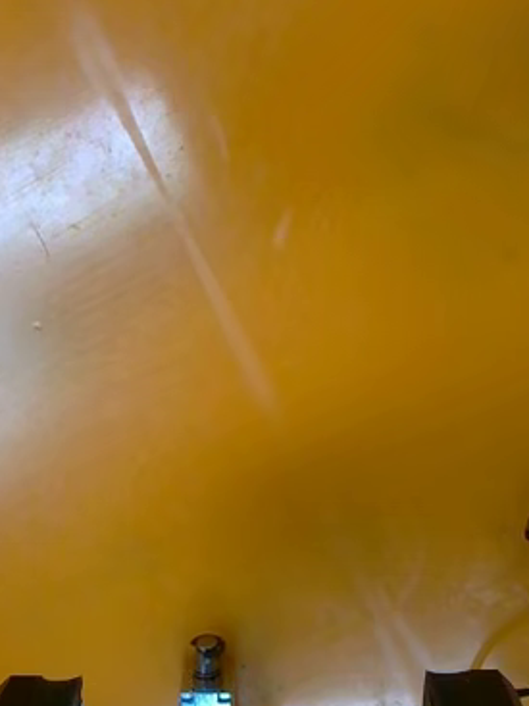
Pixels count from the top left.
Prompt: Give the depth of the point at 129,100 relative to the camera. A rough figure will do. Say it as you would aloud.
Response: One hundred thirty-two millimetres

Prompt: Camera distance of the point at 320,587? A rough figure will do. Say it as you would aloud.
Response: One hundred fifty millimetres

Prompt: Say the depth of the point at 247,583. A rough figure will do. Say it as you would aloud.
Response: One hundred fifty-one millimetres

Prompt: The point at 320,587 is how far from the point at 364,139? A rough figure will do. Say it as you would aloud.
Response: Eighty-six millimetres

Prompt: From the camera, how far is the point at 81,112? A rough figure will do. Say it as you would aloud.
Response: One hundred thirty-three millimetres

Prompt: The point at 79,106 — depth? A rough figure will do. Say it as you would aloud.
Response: One hundred thirty-two millimetres

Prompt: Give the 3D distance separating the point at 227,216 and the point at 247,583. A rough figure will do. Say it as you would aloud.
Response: Seventy-two millimetres

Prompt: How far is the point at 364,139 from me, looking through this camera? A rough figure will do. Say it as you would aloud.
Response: One hundred thirty-one millimetres

